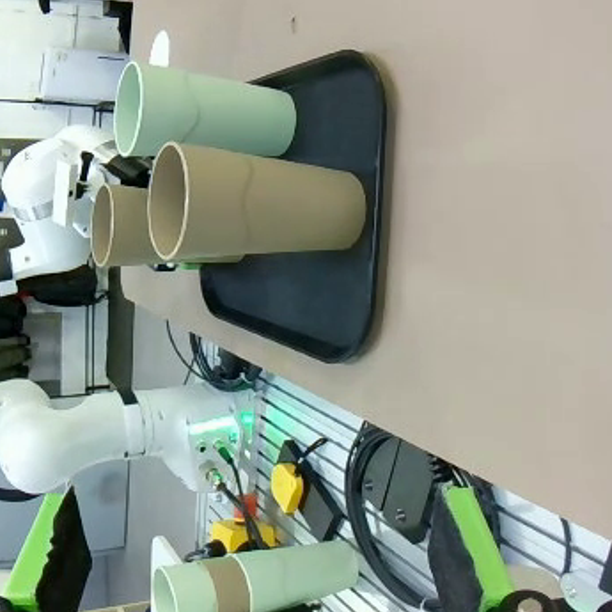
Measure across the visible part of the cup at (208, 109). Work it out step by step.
Physical span ≈ 16.9 cm
Opposite edges: (116, 109), (293, 109)
Span in the image = 293 − 116 = 177 px
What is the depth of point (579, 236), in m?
0.33
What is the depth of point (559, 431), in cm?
34.4
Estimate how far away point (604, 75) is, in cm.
29.8
